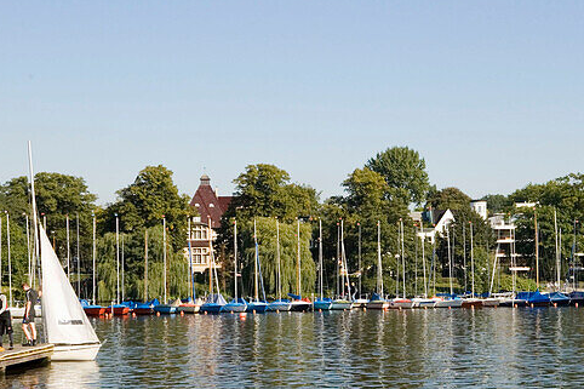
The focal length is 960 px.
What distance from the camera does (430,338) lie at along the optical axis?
6181 cm

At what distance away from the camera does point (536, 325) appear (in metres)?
75.5

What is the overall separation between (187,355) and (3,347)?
40.7 ft

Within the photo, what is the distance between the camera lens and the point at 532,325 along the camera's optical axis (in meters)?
75.7

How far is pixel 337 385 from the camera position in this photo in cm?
3495

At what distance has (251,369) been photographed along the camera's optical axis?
43.2 metres

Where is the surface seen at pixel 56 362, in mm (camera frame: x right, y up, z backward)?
(-10900, -7899, -45523)

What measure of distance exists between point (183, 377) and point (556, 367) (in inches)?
630

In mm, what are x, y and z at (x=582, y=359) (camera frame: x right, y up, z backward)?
(13935, -7909, -44398)

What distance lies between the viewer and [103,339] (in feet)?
222

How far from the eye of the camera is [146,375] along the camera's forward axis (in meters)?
41.1

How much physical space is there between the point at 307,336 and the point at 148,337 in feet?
37.5

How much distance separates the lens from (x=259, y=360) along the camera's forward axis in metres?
47.8

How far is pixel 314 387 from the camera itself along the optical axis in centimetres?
3470

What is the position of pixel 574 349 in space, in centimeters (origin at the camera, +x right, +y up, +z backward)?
(1537, -842, -5032)
